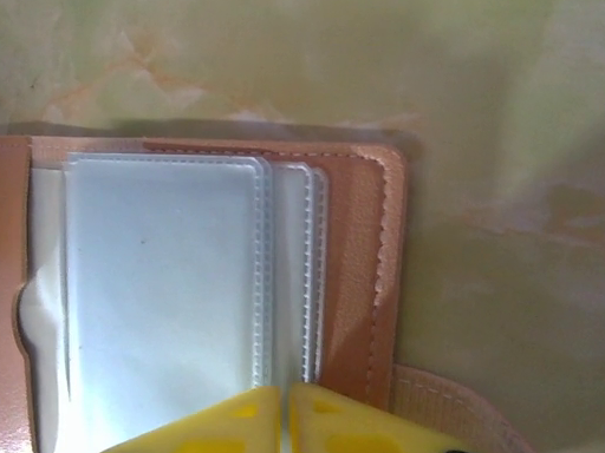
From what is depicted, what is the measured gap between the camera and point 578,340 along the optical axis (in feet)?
0.251

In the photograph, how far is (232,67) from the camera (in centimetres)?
9.9

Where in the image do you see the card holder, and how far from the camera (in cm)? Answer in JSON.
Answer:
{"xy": [356, 249], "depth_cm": 9.0}

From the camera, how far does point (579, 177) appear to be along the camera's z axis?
0.074 metres

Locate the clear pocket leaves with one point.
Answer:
(155, 296)

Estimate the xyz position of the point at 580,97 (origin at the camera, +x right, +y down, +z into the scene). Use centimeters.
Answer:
(4.3, -2.0, 7.3)

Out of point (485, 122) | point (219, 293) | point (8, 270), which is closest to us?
point (485, 122)

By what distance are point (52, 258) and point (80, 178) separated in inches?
1.24

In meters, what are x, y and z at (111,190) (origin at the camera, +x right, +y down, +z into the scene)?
(-0.046, -0.009, 0.108)

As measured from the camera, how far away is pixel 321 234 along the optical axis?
9.2 cm

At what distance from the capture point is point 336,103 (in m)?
0.090

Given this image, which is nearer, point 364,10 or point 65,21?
point 364,10

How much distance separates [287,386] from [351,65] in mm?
66

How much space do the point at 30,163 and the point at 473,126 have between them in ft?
0.384

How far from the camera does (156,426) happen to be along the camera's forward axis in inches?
4.42

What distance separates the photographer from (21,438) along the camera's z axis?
144 millimetres

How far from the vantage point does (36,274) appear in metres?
0.132

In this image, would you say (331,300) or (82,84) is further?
(82,84)

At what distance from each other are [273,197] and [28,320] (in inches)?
3.77
